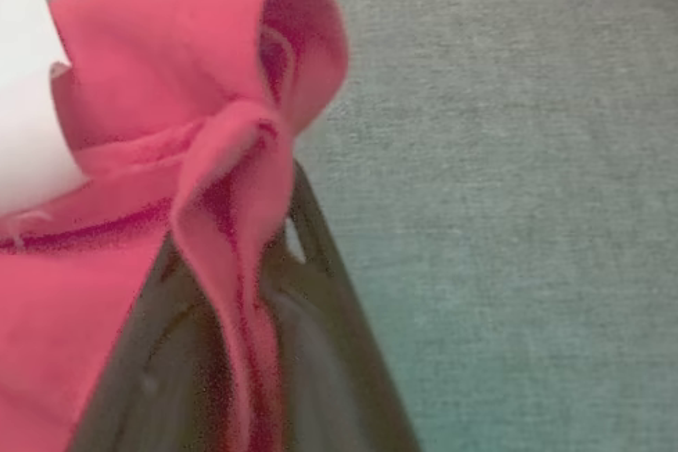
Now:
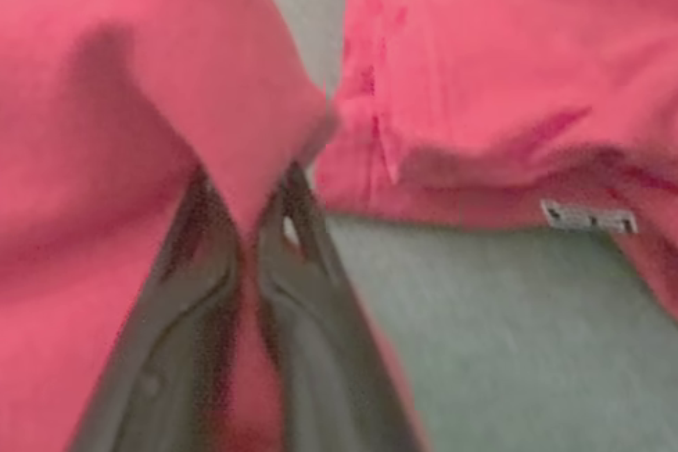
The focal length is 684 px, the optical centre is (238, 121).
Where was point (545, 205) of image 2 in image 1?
out of view
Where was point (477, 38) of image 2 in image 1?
out of view
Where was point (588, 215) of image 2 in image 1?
out of view
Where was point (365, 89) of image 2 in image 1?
out of view
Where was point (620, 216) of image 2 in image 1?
out of view
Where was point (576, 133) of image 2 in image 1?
out of view
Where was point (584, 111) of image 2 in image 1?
out of view
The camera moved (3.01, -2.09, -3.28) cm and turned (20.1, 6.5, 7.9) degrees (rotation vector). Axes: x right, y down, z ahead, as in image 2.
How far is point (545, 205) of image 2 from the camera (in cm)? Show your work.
Same point in image 1: out of view, so can't triangulate
Estimated depth ≈ 20.8 cm
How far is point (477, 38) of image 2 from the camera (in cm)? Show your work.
Same point in image 1: out of view, so can't triangulate
Estimated depth ≈ 22.1 cm
